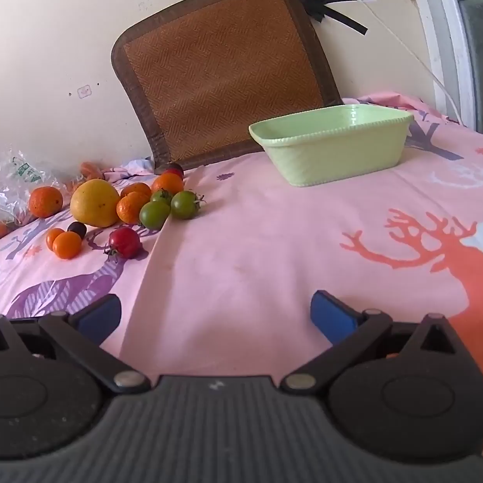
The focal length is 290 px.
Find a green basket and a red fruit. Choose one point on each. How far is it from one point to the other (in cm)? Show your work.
Green basket: at (321, 145), depth ~ 23.8 cm
Red fruit: at (125, 242), depth ~ 24.3 cm
Difference across the image ~ 19.2 cm
Depth difference = 24.3 - 23.8 = 0.5 cm
Distance = sqrt(difference across the image**2 + depth difference**2) = sqrt(19.2**2 + 0.5**2) = 19.2 cm
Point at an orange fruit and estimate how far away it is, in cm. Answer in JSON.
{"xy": [66, 245], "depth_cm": 28.3}
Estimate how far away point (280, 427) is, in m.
0.042
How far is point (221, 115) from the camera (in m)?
0.523
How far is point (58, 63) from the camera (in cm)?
50.4
